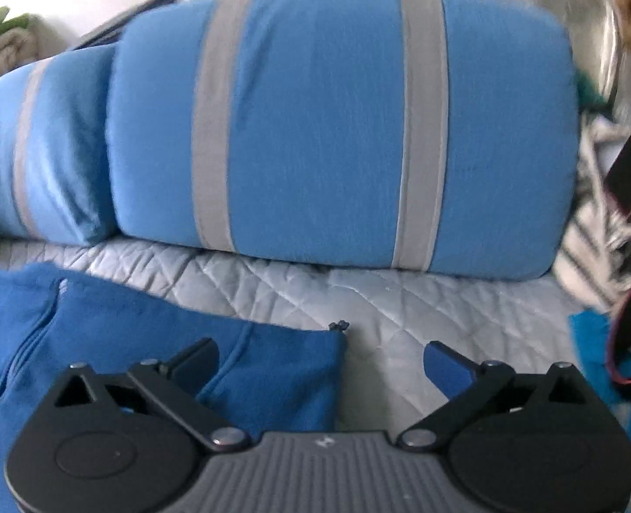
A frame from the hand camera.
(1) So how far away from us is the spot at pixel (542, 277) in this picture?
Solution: 31.8 cm
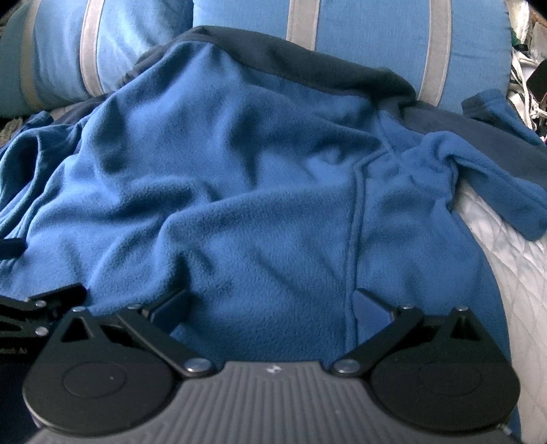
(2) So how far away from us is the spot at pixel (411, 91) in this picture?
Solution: 26.3 cm
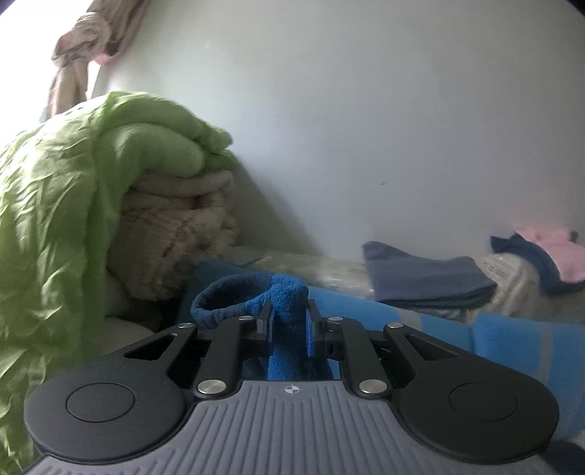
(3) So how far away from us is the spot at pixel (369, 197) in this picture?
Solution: 69.8 cm
